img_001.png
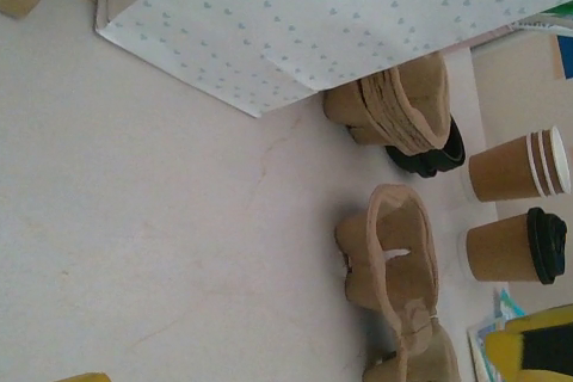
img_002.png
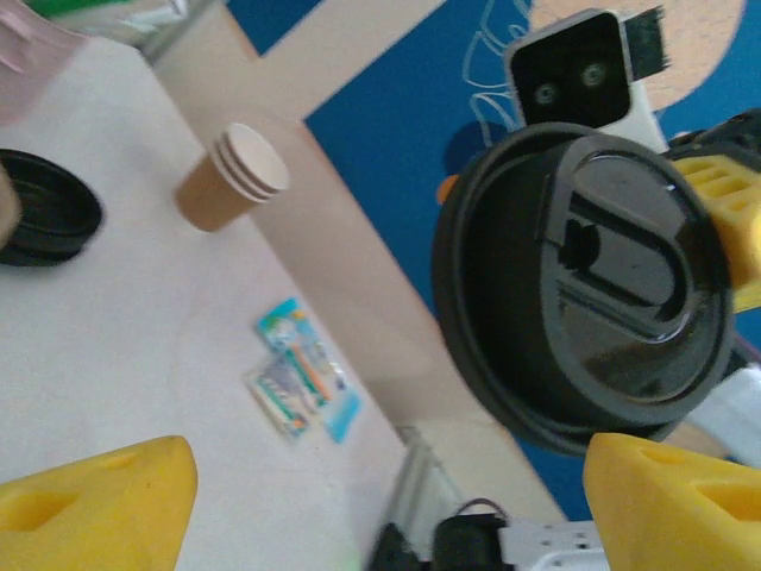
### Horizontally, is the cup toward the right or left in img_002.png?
Left

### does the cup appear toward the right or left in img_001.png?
Right

